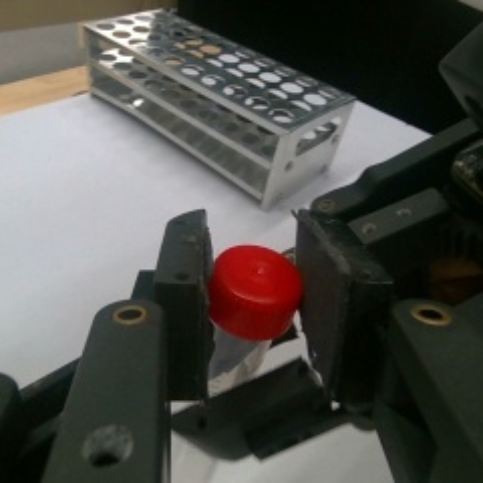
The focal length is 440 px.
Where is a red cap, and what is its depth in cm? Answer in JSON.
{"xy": [256, 280], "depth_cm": 9.9}
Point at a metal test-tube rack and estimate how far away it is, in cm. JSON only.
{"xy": [250, 115], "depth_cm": 32.4}
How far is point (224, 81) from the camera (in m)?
0.358
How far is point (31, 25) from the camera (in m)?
1.487
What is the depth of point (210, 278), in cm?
9.8
